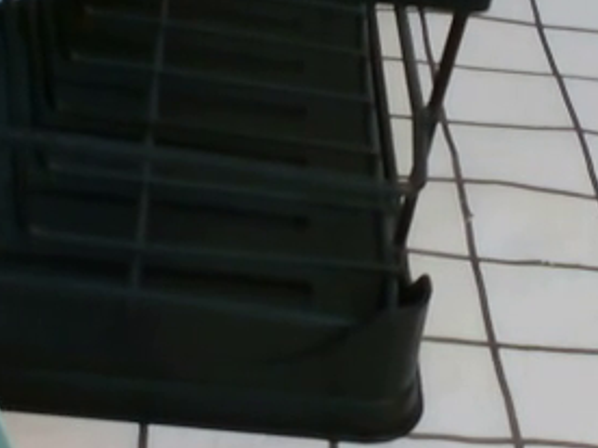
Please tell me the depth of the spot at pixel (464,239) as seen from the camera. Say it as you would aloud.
Forty-three centimetres
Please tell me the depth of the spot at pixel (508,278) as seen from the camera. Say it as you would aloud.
Forty-two centimetres
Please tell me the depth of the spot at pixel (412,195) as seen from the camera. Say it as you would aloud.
Thirty-four centimetres
